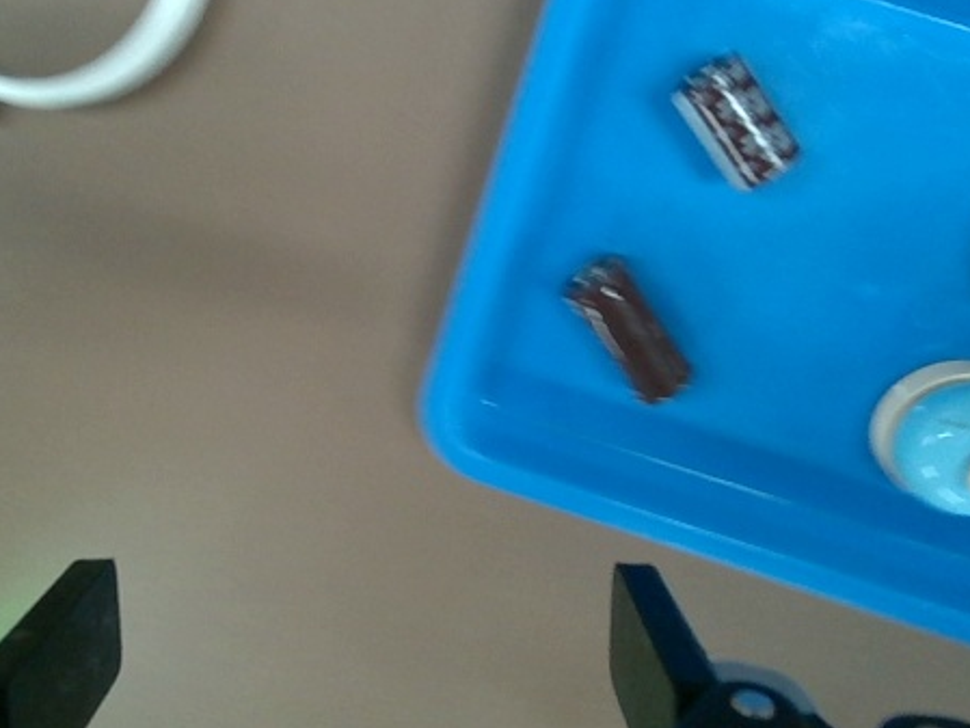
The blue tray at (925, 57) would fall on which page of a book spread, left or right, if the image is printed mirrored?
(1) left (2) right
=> (1)
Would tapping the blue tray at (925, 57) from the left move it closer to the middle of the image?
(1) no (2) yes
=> (1)
